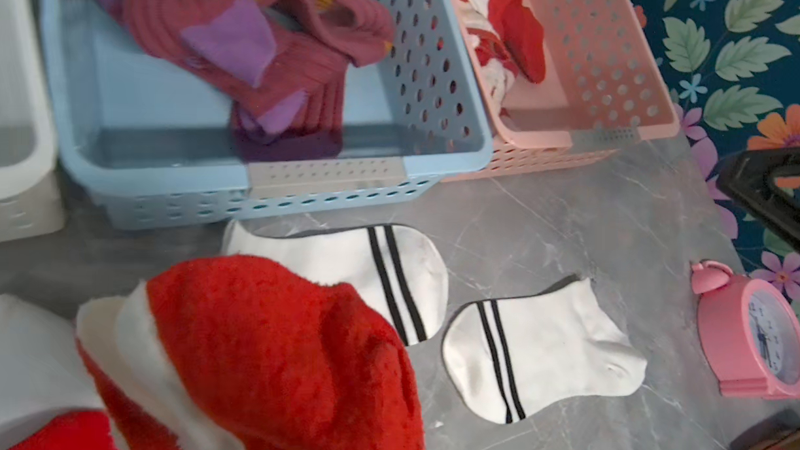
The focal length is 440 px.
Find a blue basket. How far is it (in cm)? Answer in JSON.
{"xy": [142, 118], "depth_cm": 25.7}
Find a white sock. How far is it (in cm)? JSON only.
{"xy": [530, 352], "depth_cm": 33.5}
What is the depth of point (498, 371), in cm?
31.7
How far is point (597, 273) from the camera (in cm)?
40.0
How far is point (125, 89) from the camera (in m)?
0.257
